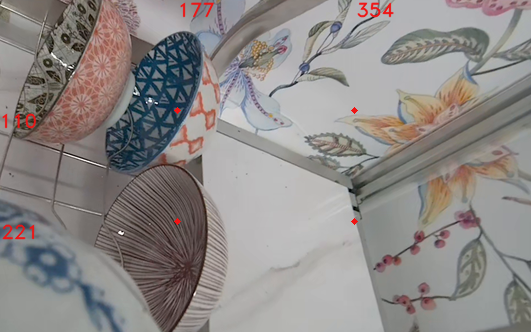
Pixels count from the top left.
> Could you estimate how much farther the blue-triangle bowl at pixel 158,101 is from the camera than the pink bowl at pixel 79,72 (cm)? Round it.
11 cm.
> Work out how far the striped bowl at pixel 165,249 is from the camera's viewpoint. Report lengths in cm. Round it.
26 cm.
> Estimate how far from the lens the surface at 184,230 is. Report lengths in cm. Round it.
25 cm.
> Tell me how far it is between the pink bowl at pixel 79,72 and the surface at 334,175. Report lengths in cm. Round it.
47 cm.
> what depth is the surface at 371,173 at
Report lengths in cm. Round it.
64 cm.
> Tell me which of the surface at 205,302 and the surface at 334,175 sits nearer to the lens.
The surface at 205,302.
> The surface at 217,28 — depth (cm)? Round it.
42 cm.
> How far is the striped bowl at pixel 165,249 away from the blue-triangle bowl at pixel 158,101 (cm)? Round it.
12 cm.
